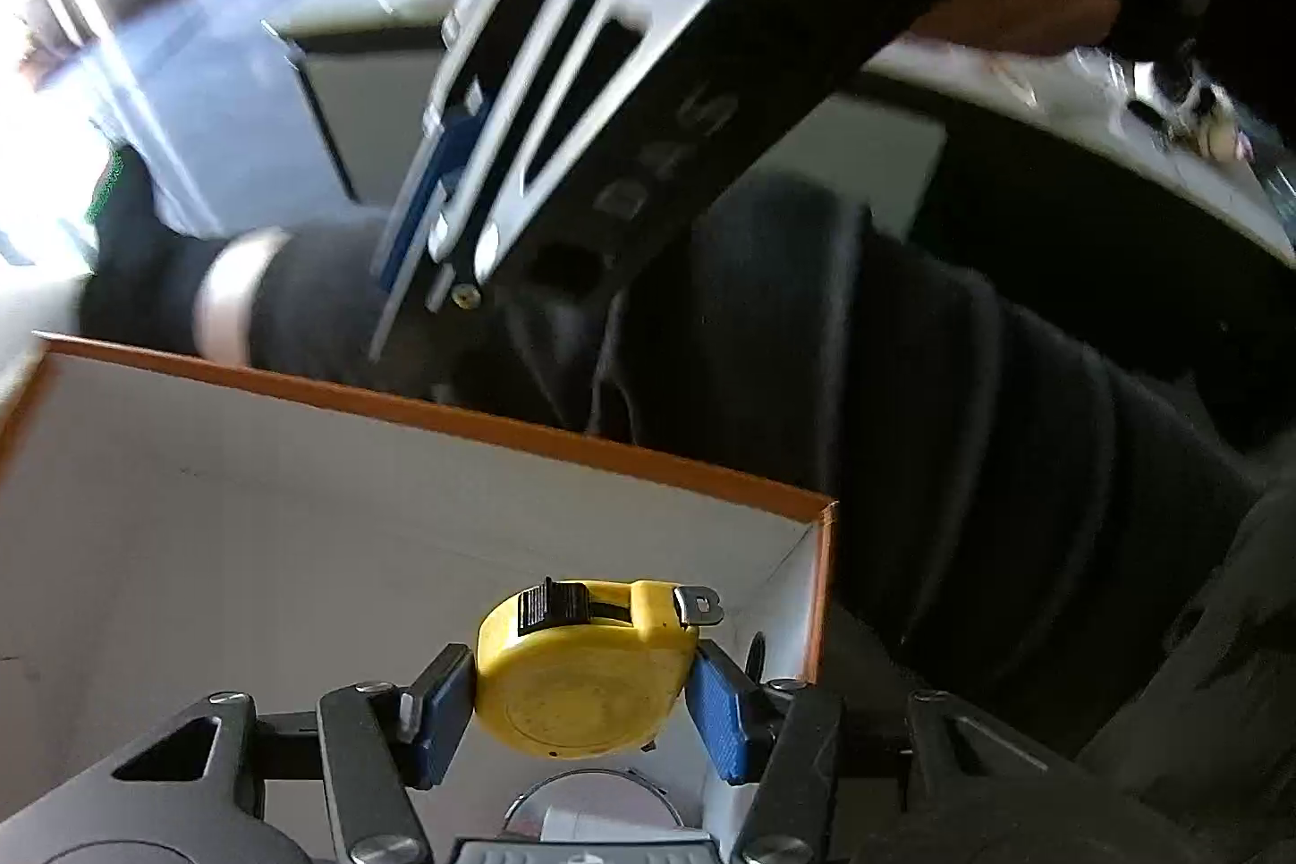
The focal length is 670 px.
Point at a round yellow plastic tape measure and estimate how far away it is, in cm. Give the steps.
Pixel: (585, 670)
Edges: (475, 666), (691, 671)
Size in pixels = sqrt((691 - 475)^2 + (671 - 666)^2) = 216 px
Actual size: about 4.0 cm
Distance from the camera = focal length * actual size / size in pixels = 670 * 4.0 / 216 = 12.4 cm
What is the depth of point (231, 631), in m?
0.210
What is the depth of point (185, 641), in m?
0.207
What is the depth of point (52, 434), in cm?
16.0
